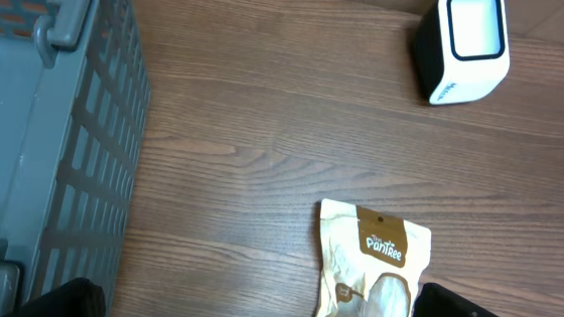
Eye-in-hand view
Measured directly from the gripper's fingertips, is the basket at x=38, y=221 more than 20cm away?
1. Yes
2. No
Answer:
2.
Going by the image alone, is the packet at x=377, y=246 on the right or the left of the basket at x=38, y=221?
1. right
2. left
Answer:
1.
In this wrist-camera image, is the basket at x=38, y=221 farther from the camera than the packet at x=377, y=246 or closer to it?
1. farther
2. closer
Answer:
2.
